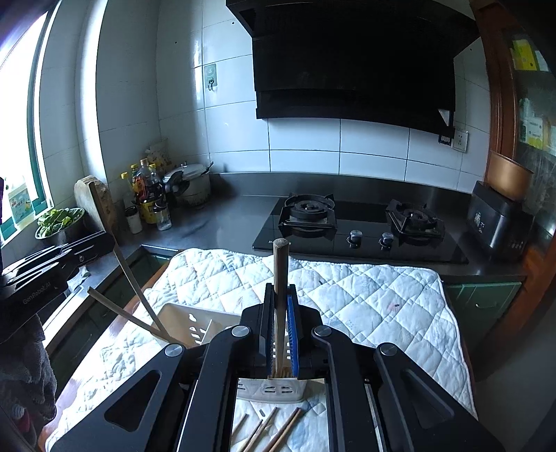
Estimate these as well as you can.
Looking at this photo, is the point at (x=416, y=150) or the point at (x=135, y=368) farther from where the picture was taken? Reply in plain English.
Of the point at (x=416, y=150) and the point at (x=135, y=368), the more remote from the camera is the point at (x=416, y=150).
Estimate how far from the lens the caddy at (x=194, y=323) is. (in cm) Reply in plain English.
The camera sees the caddy at (x=194, y=323) at a depth of 26.1 cm.
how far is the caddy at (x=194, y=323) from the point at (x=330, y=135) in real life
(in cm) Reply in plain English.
Measured in 3D, the distance from the point at (x=330, y=135) to the caddy at (x=194, y=323) is 89.8 cm.
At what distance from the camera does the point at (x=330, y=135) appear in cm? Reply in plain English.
The range from the camera to the point at (x=330, y=135) is 85.8 cm.
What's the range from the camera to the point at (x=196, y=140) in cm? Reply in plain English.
Along the camera's viewing axis, the point at (x=196, y=140) is 100.3 cm out.
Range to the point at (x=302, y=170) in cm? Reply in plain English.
The camera sees the point at (x=302, y=170) at a depth of 97.6 cm.
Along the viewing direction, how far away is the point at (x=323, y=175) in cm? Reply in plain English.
The picture puts the point at (x=323, y=175) at a depth of 94.1 cm.
